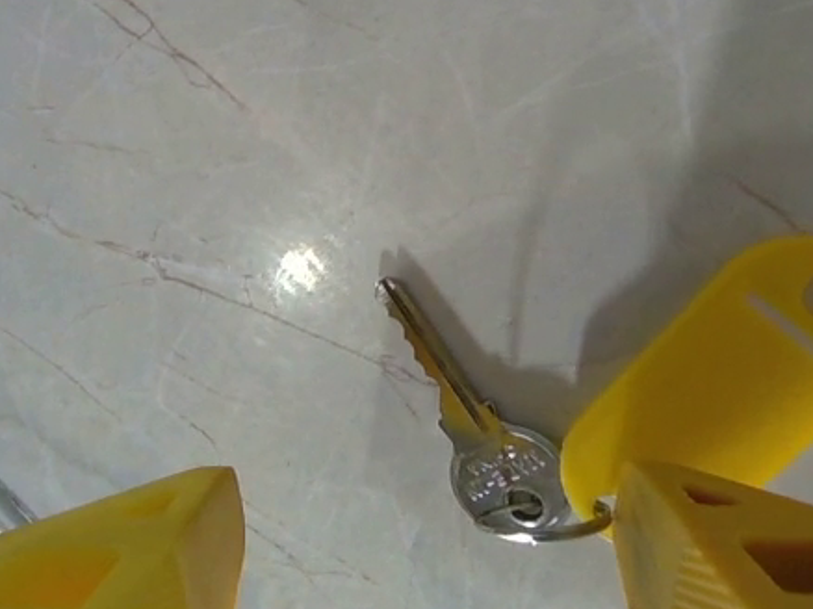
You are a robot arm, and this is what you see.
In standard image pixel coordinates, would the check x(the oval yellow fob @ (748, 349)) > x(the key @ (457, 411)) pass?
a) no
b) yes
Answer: b) yes
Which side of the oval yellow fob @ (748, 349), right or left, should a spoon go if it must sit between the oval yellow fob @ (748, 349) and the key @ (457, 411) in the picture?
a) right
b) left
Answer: b) left
